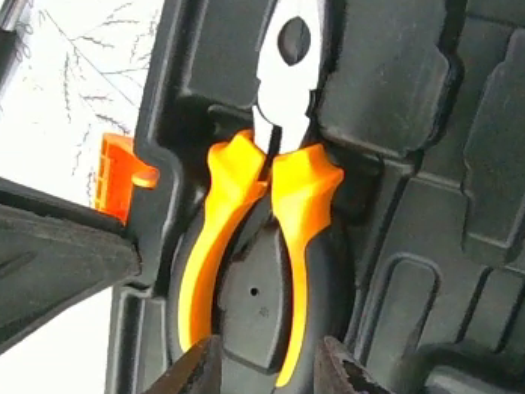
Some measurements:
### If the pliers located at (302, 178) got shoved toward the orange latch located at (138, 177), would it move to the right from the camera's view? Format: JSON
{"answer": "no"}

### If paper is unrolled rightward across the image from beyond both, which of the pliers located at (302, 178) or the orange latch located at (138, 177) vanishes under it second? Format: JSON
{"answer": "the pliers"}

